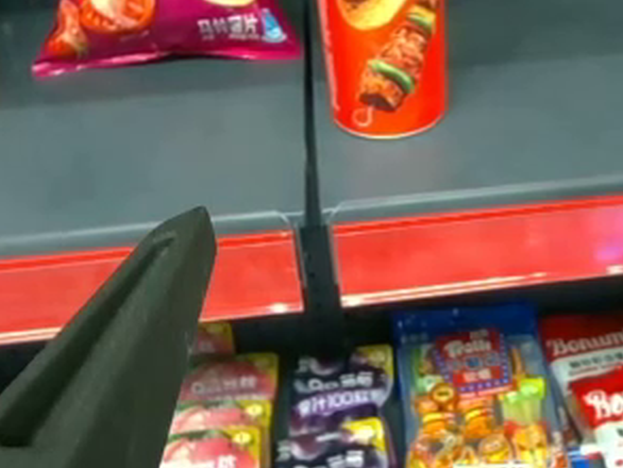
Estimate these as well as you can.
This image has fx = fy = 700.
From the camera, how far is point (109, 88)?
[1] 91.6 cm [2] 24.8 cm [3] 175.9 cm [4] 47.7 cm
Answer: 4
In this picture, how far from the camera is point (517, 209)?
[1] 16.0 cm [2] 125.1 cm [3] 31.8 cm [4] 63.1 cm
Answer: 3
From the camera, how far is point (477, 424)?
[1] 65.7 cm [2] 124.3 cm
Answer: 1
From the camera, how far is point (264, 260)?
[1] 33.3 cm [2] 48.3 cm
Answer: 1
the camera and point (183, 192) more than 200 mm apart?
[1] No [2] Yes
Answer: 2
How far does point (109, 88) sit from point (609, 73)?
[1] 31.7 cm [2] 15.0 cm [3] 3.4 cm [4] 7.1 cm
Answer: 1
